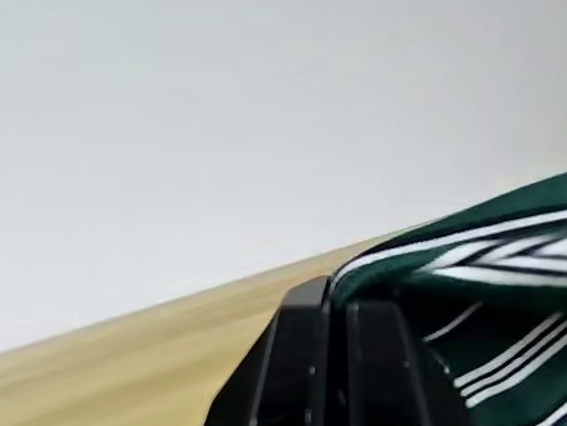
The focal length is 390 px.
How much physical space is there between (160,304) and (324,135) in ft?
1.023

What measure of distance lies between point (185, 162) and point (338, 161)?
199 mm

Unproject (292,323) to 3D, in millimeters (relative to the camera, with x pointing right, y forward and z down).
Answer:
(2, 71, 20)

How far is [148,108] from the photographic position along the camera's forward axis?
1.587 feet

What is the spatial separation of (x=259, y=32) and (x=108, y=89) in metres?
0.185

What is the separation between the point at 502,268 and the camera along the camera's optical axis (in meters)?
0.077

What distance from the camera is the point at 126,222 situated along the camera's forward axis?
0.499 m

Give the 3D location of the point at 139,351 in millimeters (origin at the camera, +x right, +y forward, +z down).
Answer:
(-157, 441, 153)

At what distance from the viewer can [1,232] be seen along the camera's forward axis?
1.567 ft

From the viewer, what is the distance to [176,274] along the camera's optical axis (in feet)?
1.714

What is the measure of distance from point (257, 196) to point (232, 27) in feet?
0.660

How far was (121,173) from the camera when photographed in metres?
0.488

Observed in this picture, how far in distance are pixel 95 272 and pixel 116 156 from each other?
0.469 feet

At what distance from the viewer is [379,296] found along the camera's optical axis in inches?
3.06

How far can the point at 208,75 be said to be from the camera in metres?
0.492

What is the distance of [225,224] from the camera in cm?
52.3

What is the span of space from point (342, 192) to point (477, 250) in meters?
0.474

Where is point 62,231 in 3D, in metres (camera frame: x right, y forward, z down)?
(-0.254, 0.488, 0.023)
